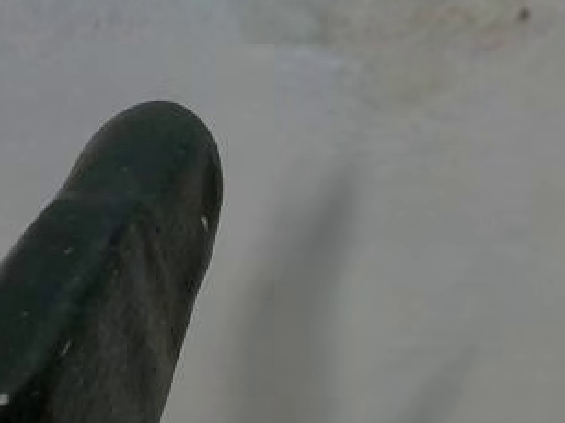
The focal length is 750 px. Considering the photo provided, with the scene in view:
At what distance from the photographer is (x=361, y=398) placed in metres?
0.383

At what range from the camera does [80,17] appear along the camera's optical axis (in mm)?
253

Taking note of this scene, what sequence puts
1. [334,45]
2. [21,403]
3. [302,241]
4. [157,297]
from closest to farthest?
[21,403] → [157,297] → [334,45] → [302,241]

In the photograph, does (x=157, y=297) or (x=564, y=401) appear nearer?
(x=157, y=297)

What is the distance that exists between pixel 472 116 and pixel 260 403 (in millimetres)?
174

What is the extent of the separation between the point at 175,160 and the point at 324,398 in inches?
12.12

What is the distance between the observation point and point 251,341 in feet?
1.144

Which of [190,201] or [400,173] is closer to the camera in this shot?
[190,201]

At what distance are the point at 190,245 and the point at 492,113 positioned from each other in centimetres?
23.1

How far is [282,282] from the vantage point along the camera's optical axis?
33.2 centimetres

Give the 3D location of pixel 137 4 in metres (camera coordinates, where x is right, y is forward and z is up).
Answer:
(-0.048, 0.253, 0.069)

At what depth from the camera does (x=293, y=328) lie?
0.349 meters

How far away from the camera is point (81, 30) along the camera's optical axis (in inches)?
10.07

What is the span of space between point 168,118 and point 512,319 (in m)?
0.308

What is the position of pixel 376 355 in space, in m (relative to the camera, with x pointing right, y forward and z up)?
(0.047, 0.368, -0.070)

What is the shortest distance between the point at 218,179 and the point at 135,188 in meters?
0.024

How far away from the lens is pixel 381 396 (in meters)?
0.385

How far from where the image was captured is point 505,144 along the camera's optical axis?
307mm

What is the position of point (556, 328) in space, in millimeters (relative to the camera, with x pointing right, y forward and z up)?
(143, 378, -61)

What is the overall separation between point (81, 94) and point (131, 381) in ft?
0.683

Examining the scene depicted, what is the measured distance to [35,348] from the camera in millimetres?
63

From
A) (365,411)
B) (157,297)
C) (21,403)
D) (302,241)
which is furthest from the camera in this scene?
(365,411)

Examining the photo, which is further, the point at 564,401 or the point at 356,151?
the point at 564,401
